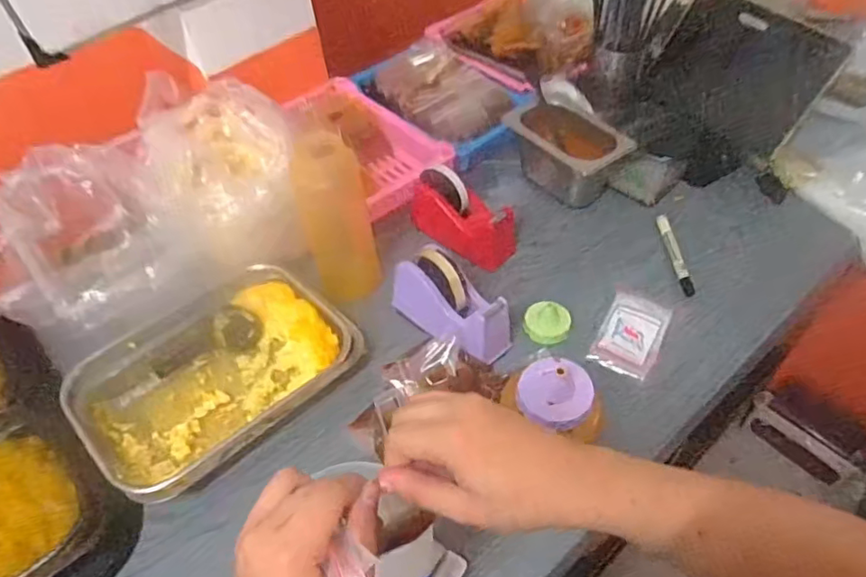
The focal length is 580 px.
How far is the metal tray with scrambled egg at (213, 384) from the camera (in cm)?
69.2
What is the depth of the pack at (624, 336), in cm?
73.1
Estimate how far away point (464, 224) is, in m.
0.784
